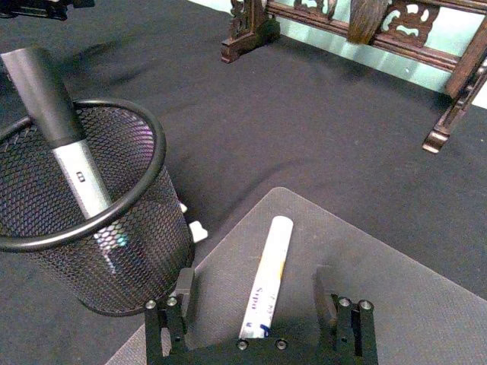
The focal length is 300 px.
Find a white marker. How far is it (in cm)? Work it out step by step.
Pixel: (259, 313)
Edges: (255, 275), (280, 281)
Apparent size = sqrt((280 - 255)^2 + (281 - 275)^2) = 26 px
Real size ≈ 1.5 cm
Distance = focal length * real size / apparent size = 300 * 1.5 / 26 = 17.3 cm
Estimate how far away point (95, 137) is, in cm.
16.5
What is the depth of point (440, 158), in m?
0.256
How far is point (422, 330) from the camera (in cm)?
16.7
